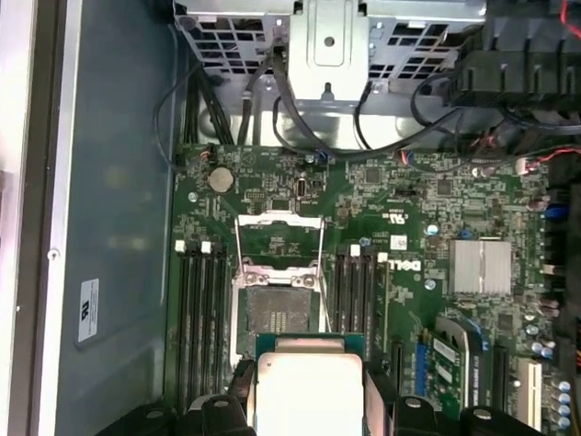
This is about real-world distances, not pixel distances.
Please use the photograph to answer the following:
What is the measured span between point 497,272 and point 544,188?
0.08m

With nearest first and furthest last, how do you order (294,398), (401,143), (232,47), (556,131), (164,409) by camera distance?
(164,409) → (294,398) → (556,131) → (232,47) → (401,143)

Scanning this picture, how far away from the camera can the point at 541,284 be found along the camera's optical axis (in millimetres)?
291

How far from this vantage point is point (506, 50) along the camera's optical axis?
0.738 ft

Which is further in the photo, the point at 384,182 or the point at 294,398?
the point at 384,182

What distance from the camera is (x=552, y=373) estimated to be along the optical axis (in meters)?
0.28

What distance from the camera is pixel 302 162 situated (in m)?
0.30

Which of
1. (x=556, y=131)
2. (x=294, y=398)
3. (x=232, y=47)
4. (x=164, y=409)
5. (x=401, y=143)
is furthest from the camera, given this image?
(x=401, y=143)

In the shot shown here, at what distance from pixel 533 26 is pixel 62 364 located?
1.041 ft

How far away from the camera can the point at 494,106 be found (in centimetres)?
24.9

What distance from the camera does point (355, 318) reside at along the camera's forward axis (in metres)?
0.29

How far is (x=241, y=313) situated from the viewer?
0.959ft

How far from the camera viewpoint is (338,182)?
29.9 cm

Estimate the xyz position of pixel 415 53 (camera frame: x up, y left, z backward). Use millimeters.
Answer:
(120, -91, -267)

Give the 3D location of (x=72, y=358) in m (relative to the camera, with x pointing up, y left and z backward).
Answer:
(-0.068, 0.106, -0.173)

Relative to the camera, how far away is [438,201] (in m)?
0.30

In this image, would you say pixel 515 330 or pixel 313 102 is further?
pixel 515 330

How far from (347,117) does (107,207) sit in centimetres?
20.8

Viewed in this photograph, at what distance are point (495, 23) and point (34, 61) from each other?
24.8cm

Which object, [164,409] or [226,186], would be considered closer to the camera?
[164,409]

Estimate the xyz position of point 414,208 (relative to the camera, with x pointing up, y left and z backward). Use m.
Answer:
(0.008, -0.101, -0.297)

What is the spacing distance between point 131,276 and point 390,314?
197 mm

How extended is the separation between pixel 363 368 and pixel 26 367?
0.14 metres
